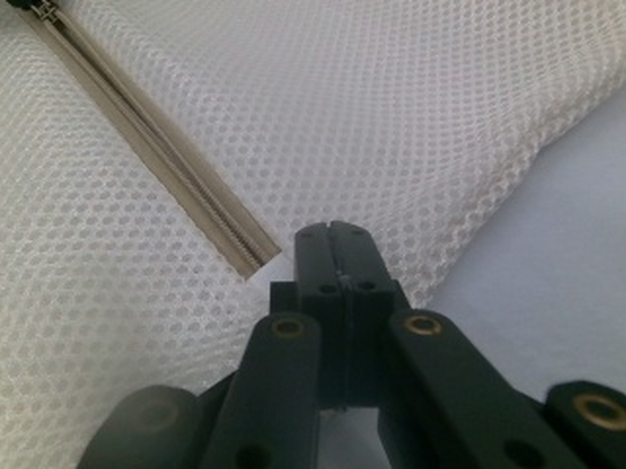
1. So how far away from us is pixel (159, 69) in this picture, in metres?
0.144 m
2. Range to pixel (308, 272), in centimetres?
7.9 cm
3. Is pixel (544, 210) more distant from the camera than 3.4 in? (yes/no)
yes
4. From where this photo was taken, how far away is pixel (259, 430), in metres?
0.048 m
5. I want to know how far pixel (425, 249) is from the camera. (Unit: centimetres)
9.5 cm
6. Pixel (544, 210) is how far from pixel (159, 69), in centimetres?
13.2 cm
